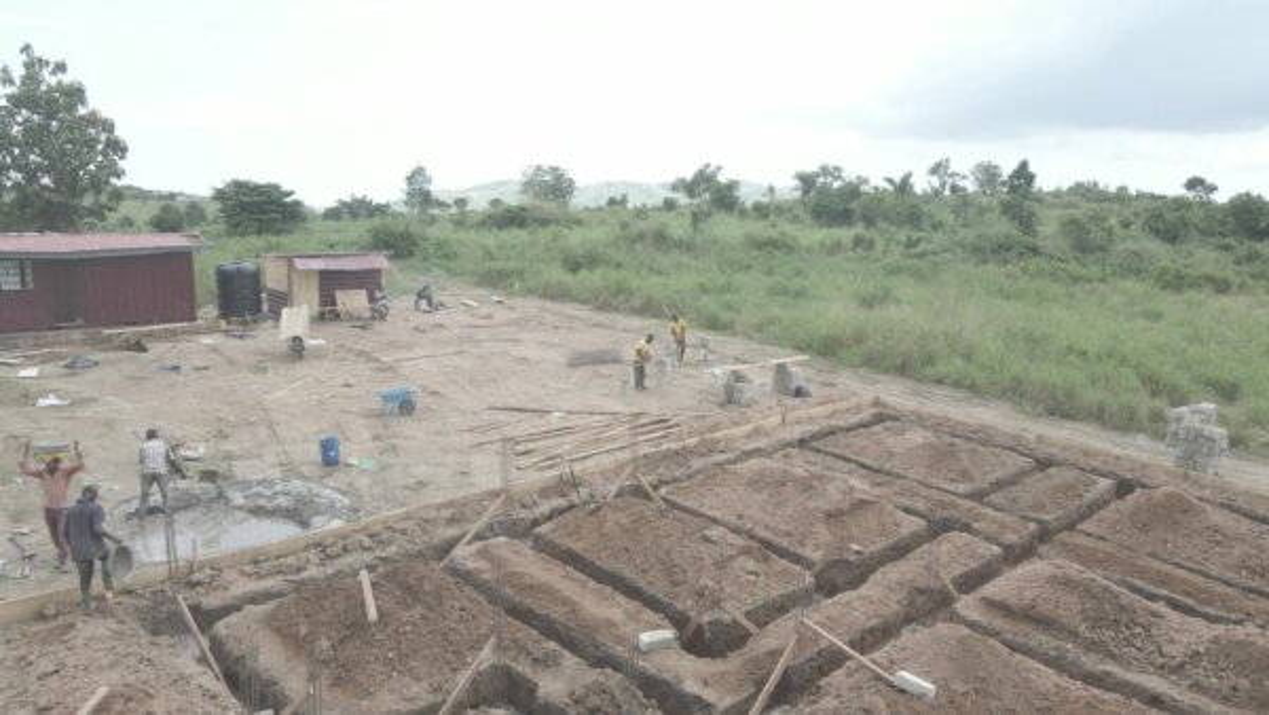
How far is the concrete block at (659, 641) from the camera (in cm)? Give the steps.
Endpoints: (636, 643), (677, 636)
Real span ≈ 33.0 cm
Apparent span = sqrt((677 - 636)^2 + (643 - 636)^2) = 42 px
Focal length ≈ 930 px
Depth = focal length * real span / apparent span = 930 * 33.0 / 42 = 730.7 cm
